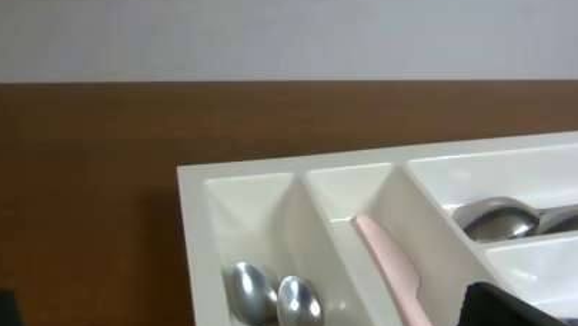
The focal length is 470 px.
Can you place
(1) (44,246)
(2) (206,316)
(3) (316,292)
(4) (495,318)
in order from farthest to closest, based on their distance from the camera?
(1) (44,246)
(3) (316,292)
(2) (206,316)
(4) (495,318)

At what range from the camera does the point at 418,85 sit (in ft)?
2.06

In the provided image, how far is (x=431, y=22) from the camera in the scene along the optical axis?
60.6cm

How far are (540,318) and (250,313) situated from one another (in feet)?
0.76

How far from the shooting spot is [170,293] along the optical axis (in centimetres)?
30.8

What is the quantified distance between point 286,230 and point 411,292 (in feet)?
0.32

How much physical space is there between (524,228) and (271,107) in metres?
0.29

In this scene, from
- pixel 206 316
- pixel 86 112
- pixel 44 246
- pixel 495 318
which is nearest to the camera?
pixel 495 318

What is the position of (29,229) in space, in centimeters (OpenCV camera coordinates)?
(-20.4, 5.2, 34.7)

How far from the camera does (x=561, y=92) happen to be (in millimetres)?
637

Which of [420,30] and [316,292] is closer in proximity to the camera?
[316,292]

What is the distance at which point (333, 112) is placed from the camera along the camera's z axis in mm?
549

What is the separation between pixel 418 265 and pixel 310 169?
0.10m

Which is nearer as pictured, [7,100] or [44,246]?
[44,246]

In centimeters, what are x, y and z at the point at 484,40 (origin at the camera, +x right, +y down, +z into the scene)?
(25.6, -16.2, 63.0)

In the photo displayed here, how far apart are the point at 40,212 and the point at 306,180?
0.716 ft

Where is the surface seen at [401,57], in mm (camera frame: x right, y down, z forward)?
(147, -139, 625)

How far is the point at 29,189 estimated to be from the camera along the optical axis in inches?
15.24

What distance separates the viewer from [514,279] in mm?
314

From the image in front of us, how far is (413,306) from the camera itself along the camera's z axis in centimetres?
31.5

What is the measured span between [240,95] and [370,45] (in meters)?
0.18

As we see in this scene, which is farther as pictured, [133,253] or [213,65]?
[213,65]

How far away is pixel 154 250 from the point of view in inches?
13.37
